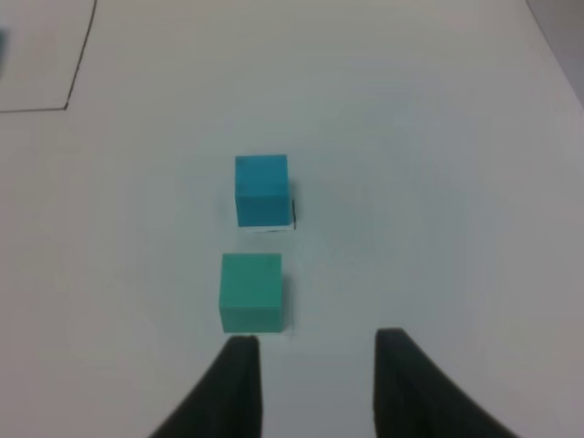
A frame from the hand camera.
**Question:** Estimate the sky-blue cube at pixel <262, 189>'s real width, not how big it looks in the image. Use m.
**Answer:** 0.041 m

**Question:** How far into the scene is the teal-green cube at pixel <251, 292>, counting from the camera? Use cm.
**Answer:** 36.1 cm

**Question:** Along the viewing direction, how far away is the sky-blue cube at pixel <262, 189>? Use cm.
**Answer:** 41.0 cm

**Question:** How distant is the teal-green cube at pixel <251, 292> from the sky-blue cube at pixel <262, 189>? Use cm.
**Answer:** 8.6 cm

